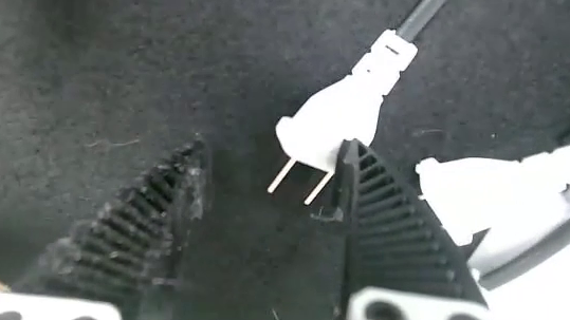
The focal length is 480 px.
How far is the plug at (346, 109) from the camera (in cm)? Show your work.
Actual size ≈ 5.7 cm
Edges: (268, 189), (412, 44)
Size in the image = √((412 - 268)² + (189 - 44)²) = 204 px
Depth = focal length · actual size / size in the image = 480 · 5.7 / 204 = 13.4 cm
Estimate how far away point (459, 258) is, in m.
0.085
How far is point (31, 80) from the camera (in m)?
0.128
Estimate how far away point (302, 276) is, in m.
0.156
